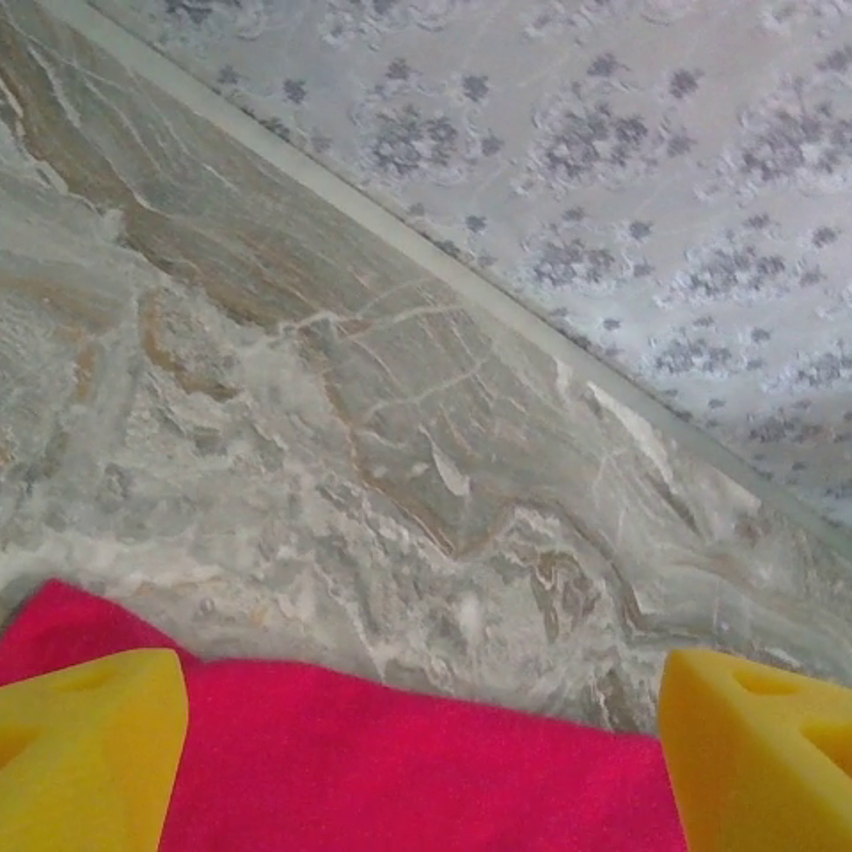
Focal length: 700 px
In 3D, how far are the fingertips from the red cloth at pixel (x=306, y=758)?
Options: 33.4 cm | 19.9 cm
19.9 cm
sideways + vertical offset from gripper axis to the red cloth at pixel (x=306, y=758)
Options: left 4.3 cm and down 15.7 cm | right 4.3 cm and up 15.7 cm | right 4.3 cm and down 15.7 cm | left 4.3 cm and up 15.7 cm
left 4.3 cm and down 15.7 cm
